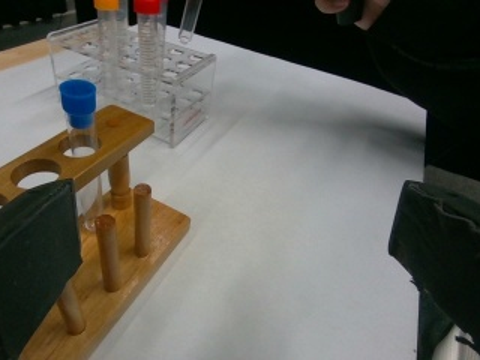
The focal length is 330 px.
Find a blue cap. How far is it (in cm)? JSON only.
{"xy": [77, 89], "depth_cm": 15.5}
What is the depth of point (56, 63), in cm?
34.3
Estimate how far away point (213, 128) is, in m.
0.364
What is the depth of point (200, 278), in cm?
22.2
